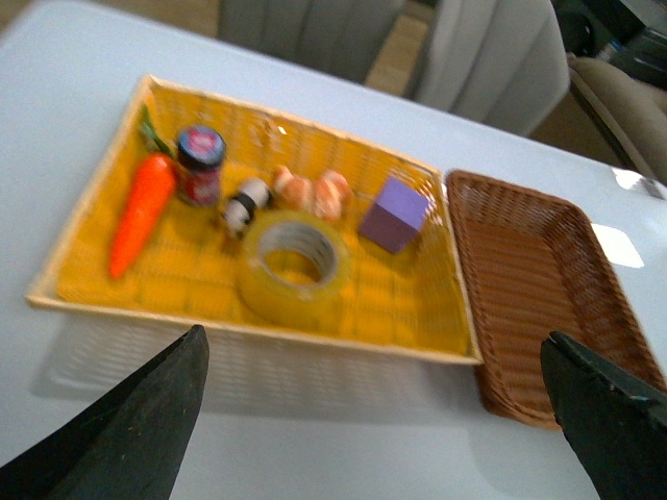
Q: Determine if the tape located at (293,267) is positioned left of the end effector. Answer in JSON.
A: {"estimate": true}
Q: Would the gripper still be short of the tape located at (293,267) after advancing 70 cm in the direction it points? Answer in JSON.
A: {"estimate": false}
